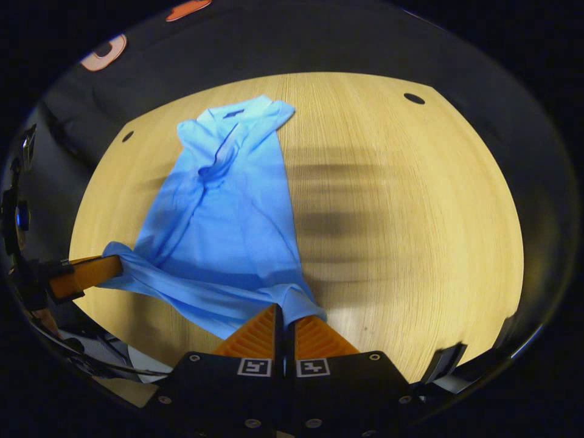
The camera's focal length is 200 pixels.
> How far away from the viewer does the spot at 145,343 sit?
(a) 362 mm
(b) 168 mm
b
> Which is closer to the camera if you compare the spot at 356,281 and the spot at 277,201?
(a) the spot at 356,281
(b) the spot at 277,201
a
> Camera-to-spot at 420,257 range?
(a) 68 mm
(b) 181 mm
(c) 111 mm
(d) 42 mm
b
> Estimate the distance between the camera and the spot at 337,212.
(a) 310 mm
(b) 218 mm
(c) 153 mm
b
